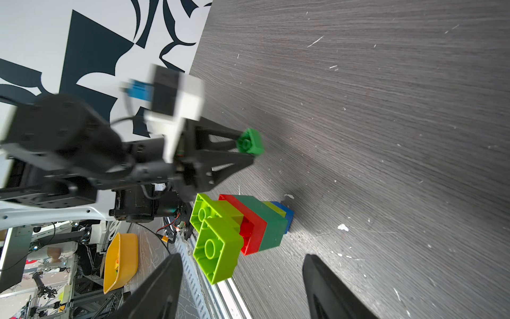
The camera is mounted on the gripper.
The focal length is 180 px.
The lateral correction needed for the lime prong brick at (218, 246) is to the left.
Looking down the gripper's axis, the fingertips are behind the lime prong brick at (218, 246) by 4 cm.
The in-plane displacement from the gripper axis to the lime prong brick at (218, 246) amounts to 2 cm left and 3 cm down.
